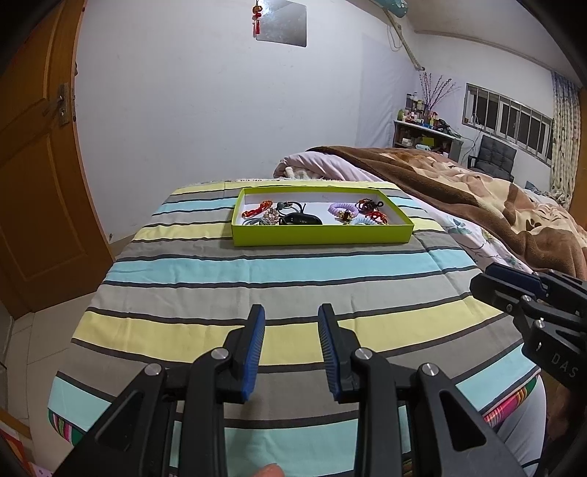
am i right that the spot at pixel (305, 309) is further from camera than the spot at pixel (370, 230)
No
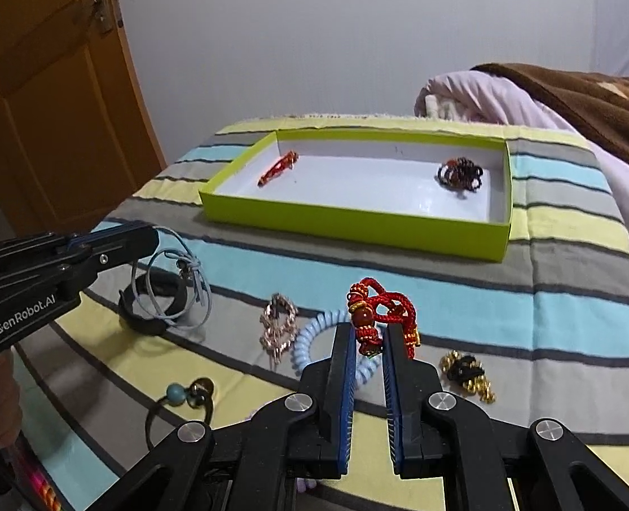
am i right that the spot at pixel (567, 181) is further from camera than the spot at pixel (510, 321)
Yes
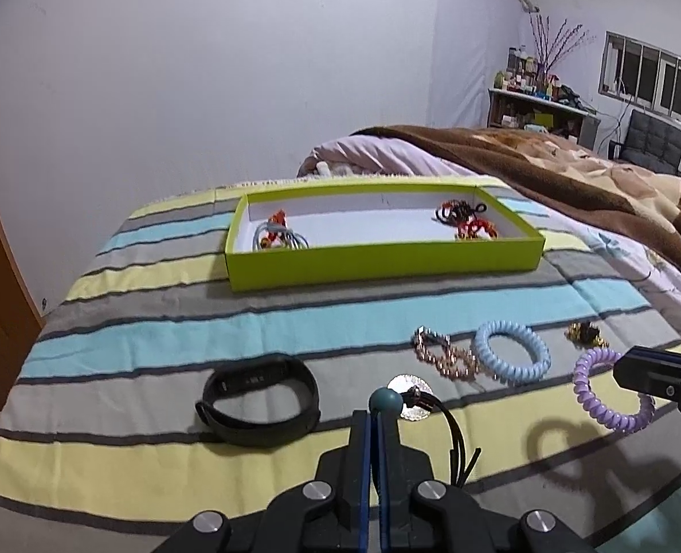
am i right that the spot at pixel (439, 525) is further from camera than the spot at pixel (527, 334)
No
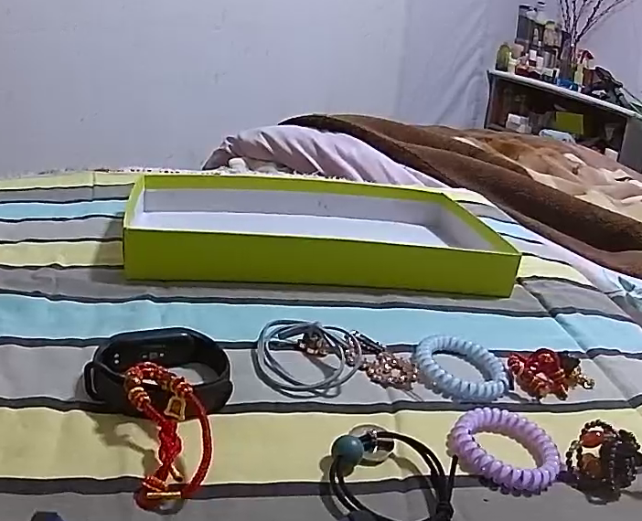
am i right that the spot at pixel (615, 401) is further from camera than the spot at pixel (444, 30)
No
